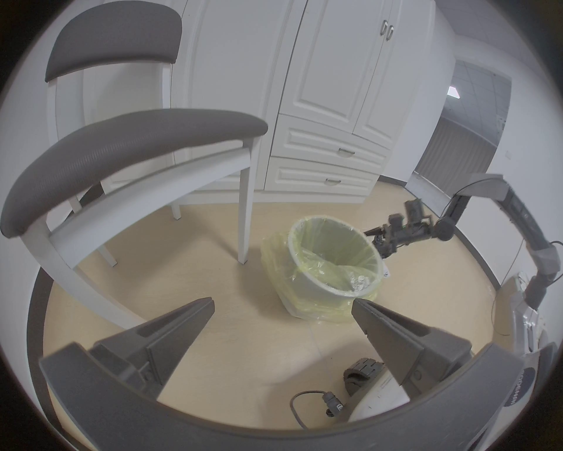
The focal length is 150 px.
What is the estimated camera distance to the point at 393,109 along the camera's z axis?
59.1 centimetres

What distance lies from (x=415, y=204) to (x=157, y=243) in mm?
882

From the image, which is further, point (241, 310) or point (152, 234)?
point (152, 234)

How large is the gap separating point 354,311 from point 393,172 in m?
2.397

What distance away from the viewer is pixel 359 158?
0.768m

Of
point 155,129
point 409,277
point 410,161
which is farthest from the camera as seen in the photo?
point 410,161

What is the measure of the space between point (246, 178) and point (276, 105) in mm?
407

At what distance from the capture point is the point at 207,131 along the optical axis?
0.139 metres

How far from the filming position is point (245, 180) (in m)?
0.315

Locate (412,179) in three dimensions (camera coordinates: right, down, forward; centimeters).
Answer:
(223.3, -80.6, 202.1)

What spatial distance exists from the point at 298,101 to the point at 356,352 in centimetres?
90.4

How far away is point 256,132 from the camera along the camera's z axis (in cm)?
21.7

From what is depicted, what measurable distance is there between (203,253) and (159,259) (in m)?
0.163

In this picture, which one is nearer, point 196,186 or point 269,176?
point 196,186

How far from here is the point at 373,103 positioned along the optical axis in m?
0.556

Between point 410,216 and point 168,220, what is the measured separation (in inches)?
35.65

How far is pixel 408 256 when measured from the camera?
738 mm

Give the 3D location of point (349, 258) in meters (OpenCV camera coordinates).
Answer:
(0.192, 0.090, 0.403)

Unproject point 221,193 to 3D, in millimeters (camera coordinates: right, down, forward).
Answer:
(-289, -159, 700)

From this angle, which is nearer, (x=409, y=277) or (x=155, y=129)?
(x=155, y=129)

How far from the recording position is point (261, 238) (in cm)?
62.6

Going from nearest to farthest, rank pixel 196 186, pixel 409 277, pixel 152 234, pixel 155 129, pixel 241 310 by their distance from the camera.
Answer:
pixel 155 129
pixel 196 186
pixel 241 310
pixel 152 234
pixel 409 277

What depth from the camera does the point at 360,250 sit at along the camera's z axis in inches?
14.93
